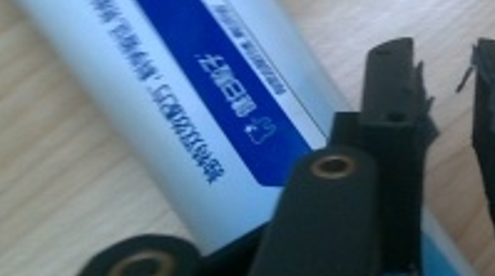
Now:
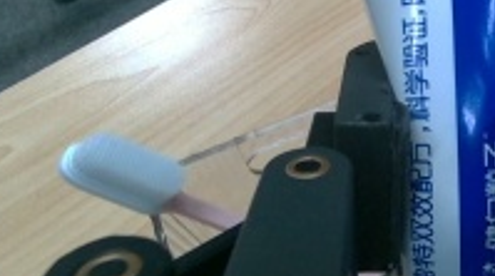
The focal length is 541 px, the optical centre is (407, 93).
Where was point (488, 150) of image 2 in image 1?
moved
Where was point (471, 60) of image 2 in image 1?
moved
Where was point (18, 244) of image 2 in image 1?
out of view
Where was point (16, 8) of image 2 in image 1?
out of view
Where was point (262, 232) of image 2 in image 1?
on the gripper
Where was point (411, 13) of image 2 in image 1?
moved
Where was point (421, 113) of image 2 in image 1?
moved
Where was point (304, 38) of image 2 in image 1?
out of view
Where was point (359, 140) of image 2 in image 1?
on the gripper
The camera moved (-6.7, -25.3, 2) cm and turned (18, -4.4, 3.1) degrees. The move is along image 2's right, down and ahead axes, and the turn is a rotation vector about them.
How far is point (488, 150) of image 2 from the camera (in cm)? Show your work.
Same point in image 1: it moved, so can't triangulate
Depth ≈ 8.8 cm
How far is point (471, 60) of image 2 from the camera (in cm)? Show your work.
Same point in image 1: it moved, so can't triangulate
Depth ≈ 8.7 cm
